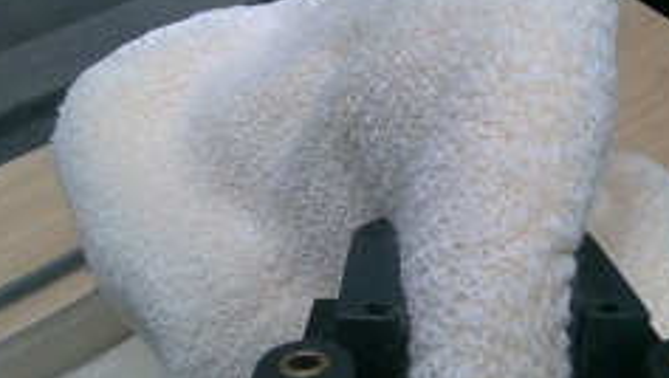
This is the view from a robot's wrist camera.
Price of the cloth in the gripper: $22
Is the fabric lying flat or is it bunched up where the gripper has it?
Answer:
Bunched up
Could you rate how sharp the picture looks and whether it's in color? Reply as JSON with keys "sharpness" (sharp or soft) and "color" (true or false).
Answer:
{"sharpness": "soft", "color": true}
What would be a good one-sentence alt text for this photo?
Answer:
A dark gripper holds a fluffy, cream-white looped fabric above a light wood-toned surface.
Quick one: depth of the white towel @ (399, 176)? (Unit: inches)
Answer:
4.0 inches
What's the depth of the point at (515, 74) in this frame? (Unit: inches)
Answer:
3.6 inches
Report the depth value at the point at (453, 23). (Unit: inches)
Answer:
4.0 inches
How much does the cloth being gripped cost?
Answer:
$22
